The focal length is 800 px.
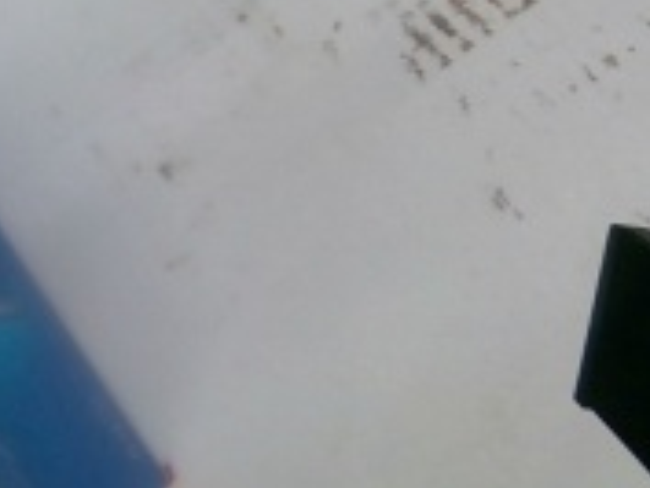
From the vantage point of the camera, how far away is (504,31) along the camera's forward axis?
0.365 m

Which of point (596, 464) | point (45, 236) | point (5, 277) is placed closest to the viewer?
point (5, 277)

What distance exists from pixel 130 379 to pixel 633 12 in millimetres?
267

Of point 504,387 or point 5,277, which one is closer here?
point 5,277

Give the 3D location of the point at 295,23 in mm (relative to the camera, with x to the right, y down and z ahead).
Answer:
(-14, -97, 356)

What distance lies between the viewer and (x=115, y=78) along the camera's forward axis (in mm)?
347

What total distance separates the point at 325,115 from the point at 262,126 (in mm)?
27

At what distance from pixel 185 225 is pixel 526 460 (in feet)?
0.575

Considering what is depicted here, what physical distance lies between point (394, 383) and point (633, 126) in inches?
5.82

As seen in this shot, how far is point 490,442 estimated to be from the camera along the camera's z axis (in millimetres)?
362

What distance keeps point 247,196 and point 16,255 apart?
0.107 meters

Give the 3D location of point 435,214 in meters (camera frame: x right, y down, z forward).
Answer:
(0.045, -0.013, 0.361)

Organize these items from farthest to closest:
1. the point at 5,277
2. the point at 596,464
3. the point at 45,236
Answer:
the point at 596,464 → the point at 45,236 → the point at 5,277

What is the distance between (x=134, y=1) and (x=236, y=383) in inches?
6.97

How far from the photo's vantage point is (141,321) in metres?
0.347

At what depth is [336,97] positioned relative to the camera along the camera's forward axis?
35.7 cm

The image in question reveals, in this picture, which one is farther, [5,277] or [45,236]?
[45,236]

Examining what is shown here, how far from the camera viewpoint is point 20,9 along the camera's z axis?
1.127ft

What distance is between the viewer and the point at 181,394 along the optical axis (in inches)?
13.71

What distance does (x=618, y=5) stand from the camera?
371 millimetres

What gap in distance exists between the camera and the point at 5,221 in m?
0.341

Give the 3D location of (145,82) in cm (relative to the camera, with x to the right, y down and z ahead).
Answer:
(-8.1, -7.3, 34.9)

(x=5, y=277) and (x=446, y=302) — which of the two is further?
(x=446, y=302)
